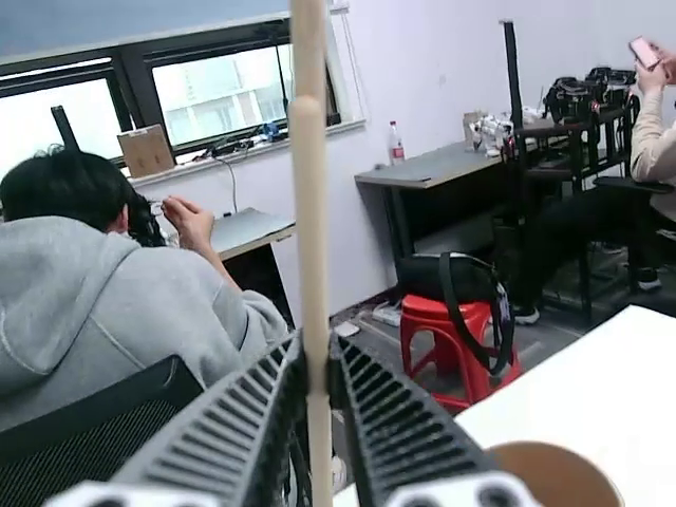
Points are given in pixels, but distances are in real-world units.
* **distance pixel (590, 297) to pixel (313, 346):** 2.24 m
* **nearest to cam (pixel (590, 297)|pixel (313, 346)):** pixel (313, 346)
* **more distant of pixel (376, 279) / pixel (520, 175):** pixel (376, 279)
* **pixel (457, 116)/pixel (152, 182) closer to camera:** pixel (152, 182)
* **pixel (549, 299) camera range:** 2.20 m
